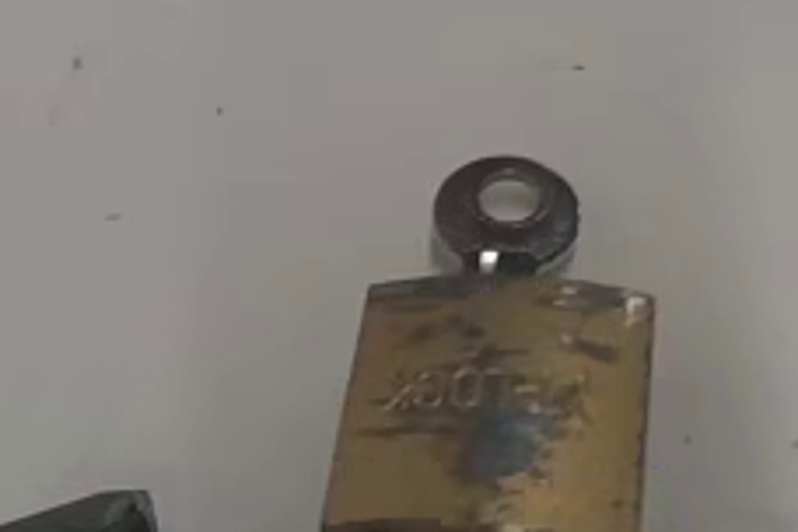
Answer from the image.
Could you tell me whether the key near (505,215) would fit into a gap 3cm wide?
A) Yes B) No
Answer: A
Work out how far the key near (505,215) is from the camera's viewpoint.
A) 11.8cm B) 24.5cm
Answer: A
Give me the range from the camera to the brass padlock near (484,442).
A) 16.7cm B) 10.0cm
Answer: B
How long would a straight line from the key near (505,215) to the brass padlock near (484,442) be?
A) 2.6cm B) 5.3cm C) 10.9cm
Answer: A
